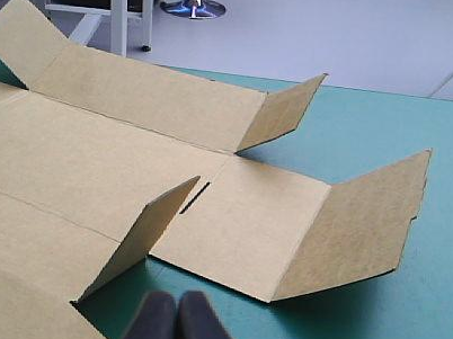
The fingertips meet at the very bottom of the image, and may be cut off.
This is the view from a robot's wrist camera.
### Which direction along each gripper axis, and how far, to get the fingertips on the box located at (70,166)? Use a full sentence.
Using the gripper's own axes, the move from the fingertips to the box located at (70,166) is 9.8 cm to the left, 10.0 cm down and 40.6 cm forward.

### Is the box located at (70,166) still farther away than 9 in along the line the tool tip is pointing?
Yes

